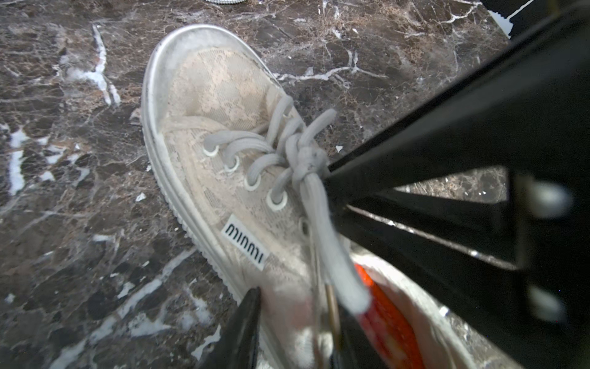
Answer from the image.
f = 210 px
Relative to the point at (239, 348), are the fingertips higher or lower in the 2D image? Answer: higher
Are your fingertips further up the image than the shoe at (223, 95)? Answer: no
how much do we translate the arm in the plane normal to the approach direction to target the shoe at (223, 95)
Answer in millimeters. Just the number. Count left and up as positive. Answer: [42, 73]
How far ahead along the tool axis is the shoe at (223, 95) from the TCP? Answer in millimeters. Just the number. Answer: 78
